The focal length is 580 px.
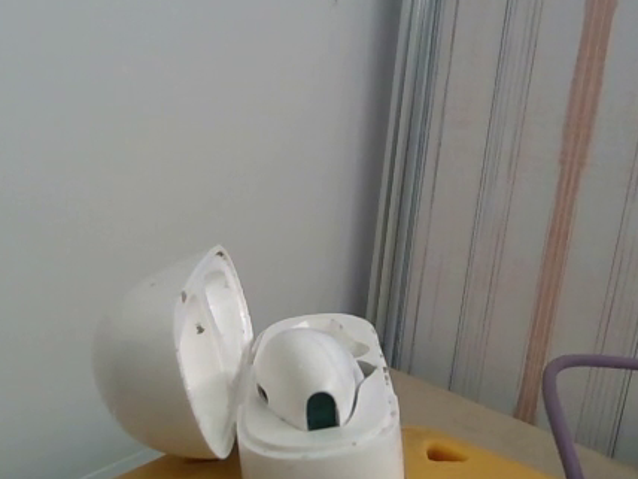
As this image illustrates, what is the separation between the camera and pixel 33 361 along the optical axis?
0.595 meters

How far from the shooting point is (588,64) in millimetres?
727

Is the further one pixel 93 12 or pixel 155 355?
pixel 93 12

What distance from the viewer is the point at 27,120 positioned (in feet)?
1.759

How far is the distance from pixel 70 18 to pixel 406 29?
48.7 cm

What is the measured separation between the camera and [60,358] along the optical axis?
2.026ft

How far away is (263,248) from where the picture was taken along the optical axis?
814 mm

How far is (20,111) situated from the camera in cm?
53.0

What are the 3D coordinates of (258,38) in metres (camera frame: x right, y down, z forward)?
(-0.075, -0.249, 0.721)

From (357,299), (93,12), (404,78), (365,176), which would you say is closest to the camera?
(93,12)

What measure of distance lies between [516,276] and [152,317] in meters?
0.803

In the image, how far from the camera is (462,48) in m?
0.828

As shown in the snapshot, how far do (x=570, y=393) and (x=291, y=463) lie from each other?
81.7 cm

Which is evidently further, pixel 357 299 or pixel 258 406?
pixel 357 299

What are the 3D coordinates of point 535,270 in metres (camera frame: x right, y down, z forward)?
(0.299, 0.043, 0.797)

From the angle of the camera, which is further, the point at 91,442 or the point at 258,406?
the point at 91,442

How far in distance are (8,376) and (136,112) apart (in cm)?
29.9

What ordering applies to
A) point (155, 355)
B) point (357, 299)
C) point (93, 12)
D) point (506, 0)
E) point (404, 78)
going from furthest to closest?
point (357, 299) > point (404, 78) > point (506, 0) > point (93, 12) > point (155, 355)

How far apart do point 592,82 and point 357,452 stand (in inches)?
30.53

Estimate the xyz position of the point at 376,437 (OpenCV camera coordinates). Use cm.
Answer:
(0.6, 2.2, 6.5)

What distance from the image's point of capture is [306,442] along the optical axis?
64mm

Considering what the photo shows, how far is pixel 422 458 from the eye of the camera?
7.6 cm

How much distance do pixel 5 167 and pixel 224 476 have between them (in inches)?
21.37
